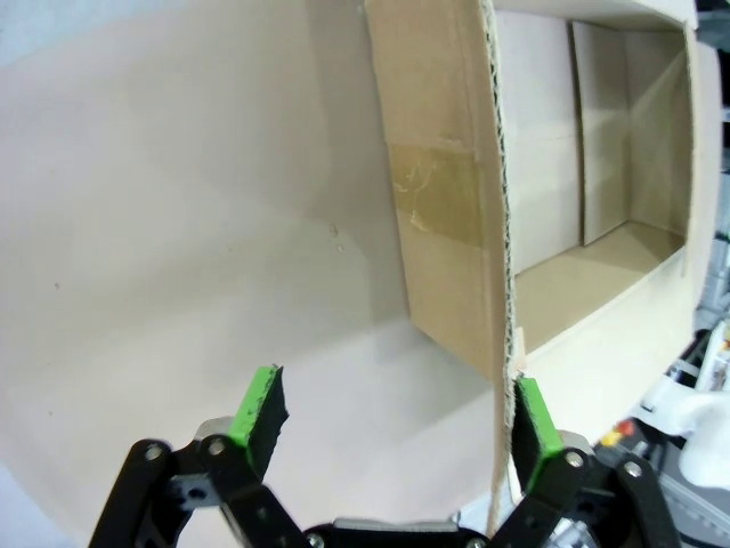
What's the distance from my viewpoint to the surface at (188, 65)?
Roughly 209 mm from the viewpoint.
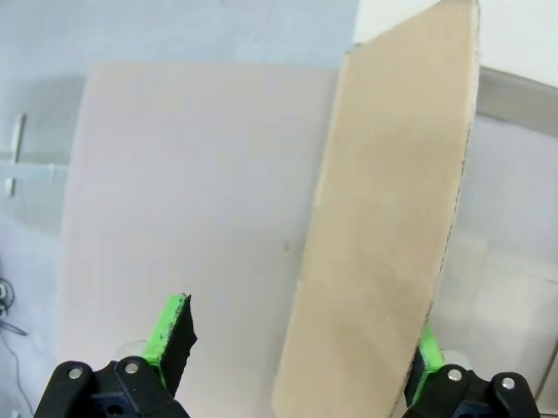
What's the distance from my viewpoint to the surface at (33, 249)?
Roughly 1618 mm from the viewpoint.
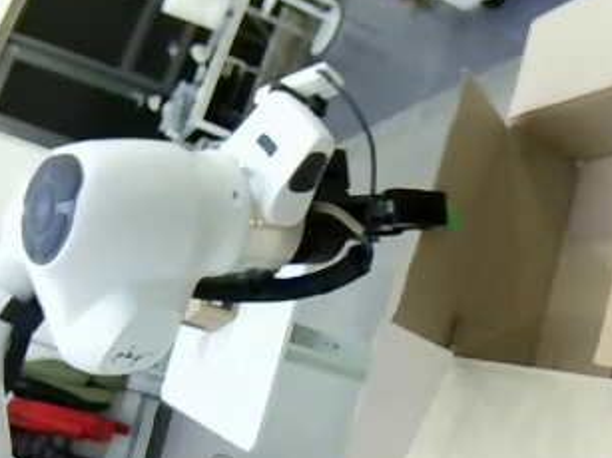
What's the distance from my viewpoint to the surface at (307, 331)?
Roughly 1718 mm from the viewpoint.
